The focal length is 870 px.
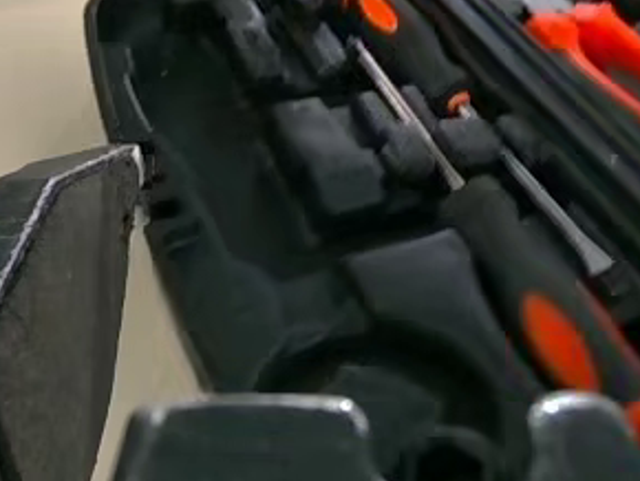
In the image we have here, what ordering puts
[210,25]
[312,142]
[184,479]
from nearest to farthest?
[184,479] < [312,142] < [210,25]

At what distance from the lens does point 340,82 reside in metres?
0.318

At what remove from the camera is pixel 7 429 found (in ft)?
0.214

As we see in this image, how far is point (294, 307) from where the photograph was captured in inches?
9.11

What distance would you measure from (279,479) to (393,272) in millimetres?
189

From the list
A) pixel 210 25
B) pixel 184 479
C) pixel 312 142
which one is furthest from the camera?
pixel 210 25

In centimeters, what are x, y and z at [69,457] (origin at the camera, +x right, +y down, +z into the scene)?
(-2.1, 1.8, 7.7)

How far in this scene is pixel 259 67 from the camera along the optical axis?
1.024 feet

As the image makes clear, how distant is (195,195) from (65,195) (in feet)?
0.576

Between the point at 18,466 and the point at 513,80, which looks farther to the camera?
the point at 513,80

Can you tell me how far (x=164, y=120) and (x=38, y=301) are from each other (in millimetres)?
231

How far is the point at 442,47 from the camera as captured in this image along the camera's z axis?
32.8cm

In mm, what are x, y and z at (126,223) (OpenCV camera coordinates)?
(-22, -2, 103)

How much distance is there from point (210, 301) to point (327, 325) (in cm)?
3.1

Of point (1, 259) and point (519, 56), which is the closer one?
point (1, 259)

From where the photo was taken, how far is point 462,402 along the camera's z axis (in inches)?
8.63

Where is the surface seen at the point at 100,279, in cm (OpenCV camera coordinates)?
(-2.2, 0.4, 8.9)

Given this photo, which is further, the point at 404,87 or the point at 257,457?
the point at 404,87

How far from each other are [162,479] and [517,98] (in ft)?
0.894

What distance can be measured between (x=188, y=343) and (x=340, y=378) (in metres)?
0.041

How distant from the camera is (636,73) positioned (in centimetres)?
32.5

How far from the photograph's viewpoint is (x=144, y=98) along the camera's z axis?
0.303 m

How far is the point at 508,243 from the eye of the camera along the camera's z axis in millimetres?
245
